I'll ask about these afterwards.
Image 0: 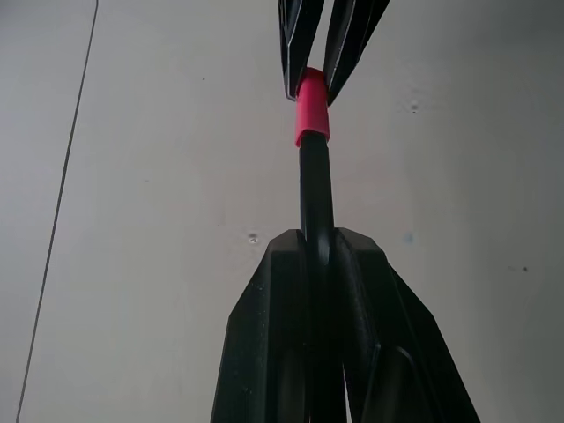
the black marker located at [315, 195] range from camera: 10 centimetres
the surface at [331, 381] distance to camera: 7 centimetres
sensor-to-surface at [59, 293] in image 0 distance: 19 centimetres
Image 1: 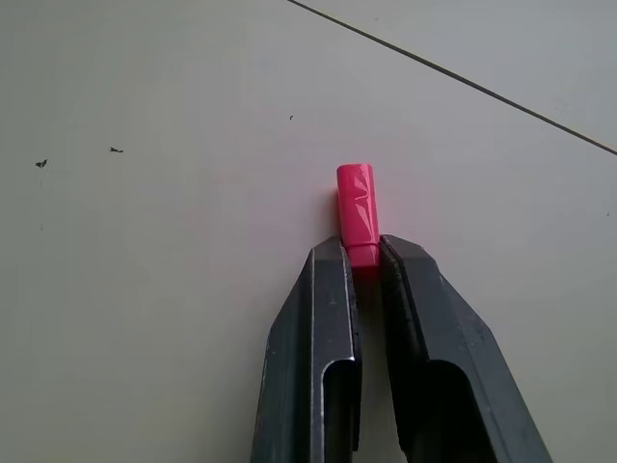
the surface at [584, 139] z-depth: 13 centimetres
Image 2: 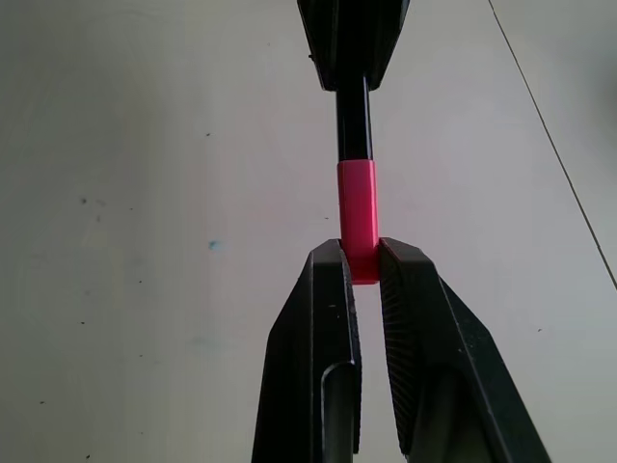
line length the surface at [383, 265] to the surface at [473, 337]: 3 centimetres
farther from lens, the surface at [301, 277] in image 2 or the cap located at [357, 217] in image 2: the cap located at [357, 217] in image 2
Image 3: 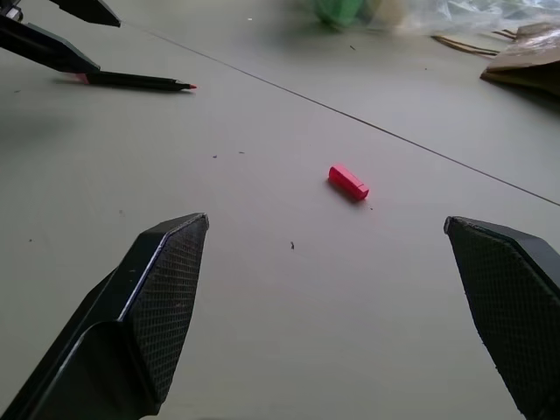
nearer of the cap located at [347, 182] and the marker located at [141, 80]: the cap
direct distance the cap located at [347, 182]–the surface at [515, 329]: 17 centimetres
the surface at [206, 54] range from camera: 37 centimetres
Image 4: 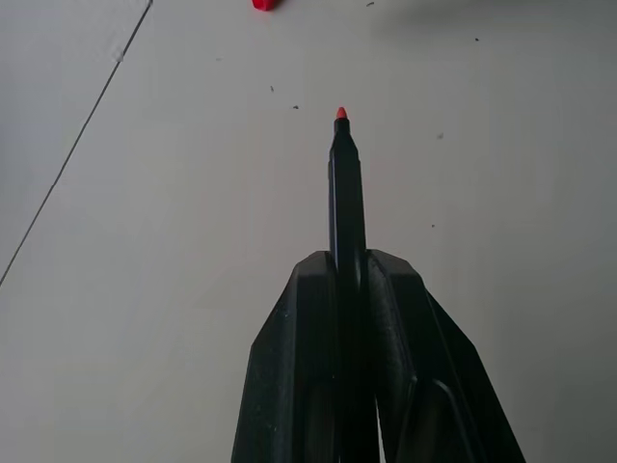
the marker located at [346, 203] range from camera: 9 centimetres
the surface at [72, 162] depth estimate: 22 centimetres
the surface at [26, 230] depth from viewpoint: 21 centimetres
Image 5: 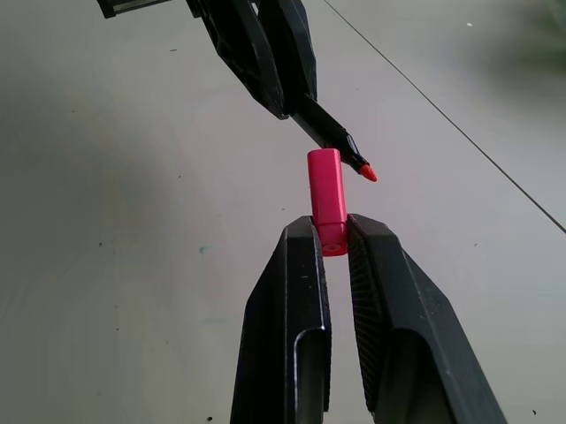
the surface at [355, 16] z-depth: 38 centimetres
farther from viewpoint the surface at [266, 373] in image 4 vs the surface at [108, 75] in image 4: the surface at [108, 75] in image 4
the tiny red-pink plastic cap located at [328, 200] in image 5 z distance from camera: 10 centimetres
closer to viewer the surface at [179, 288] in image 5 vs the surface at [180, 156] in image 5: the surface at [179, 288] in image 5
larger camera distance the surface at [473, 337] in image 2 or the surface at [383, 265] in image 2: the surface at [383, 265] in image 2
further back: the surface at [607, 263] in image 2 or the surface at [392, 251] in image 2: the surface at [607, 263] in image 2
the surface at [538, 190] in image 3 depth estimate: 25 centimetres
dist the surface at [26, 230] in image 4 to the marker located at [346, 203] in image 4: 21 centimetres
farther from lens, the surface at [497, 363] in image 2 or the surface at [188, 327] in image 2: the surface at [188, 327] in image 2
